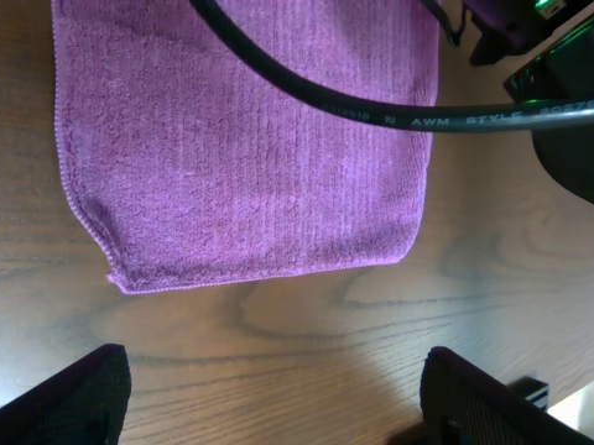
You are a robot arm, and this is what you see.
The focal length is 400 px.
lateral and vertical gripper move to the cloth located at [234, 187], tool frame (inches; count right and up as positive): (-1.0, -1.0)
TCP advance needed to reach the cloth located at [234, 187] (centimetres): 18.1
